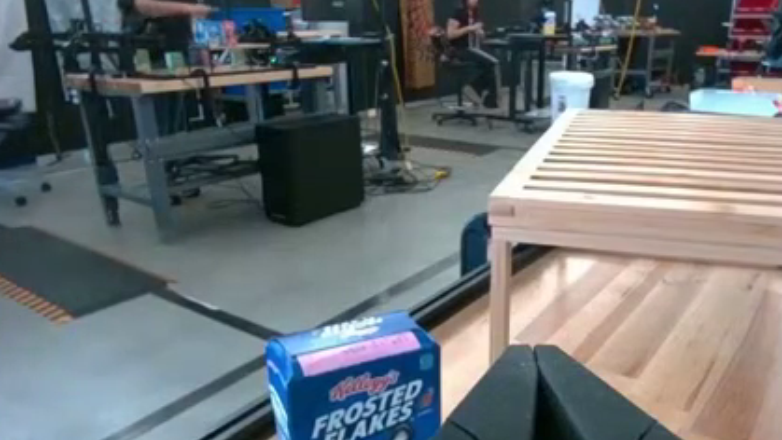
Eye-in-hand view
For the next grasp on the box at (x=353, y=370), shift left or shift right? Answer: left
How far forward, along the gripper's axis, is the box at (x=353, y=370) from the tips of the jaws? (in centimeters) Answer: approximately 13.5 cm
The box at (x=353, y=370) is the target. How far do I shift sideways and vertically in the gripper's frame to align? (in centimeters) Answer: left by 6.7 cm, then down by 7.5 cm
